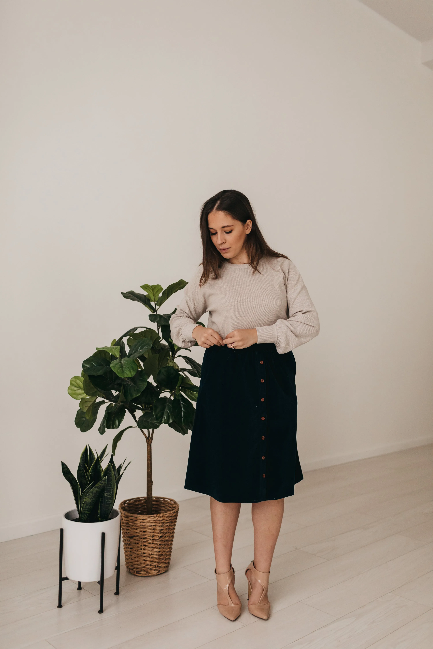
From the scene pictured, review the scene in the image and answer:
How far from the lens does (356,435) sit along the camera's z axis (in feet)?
12.8

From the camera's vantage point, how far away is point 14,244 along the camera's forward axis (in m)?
2.30

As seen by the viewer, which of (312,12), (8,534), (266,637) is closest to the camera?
(266,637)

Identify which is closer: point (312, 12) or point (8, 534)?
point (8, 534)

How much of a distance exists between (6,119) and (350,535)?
7.53 feet

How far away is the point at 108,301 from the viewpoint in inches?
103

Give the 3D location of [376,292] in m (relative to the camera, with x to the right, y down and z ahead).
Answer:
(1.20, -0.24, 4.08)

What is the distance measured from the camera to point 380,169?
4086mm

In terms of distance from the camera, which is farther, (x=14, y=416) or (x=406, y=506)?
(x=406, y=506)

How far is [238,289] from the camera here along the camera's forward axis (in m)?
1.68

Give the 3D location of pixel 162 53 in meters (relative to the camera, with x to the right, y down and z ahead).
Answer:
(-0.27, -1.38, 2.77)

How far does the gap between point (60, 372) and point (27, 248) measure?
0.57 metres

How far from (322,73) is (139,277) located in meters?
2.03

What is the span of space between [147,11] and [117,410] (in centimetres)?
203

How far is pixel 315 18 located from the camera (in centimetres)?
358

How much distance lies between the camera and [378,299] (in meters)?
4.09

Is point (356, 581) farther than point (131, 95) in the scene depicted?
No

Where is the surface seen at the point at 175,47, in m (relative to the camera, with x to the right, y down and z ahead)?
(-0.21, -1.44, 2.83)

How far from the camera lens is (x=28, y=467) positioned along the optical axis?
7.72 feet

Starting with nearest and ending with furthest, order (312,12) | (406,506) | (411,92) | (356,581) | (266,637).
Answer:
(266,637), (356,581), (406,506), (312,12), (411,92)

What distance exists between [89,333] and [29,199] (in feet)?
2.13

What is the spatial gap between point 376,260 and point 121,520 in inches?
111

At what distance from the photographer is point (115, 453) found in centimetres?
263
